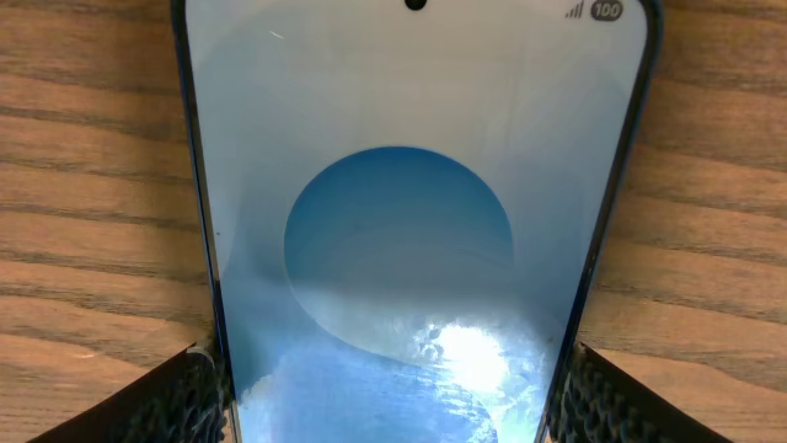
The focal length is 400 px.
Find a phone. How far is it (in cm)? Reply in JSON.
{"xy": [411, 124], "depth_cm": 6.7}
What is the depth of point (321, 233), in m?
0.076
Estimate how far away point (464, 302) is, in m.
0.081
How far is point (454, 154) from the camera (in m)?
0.069
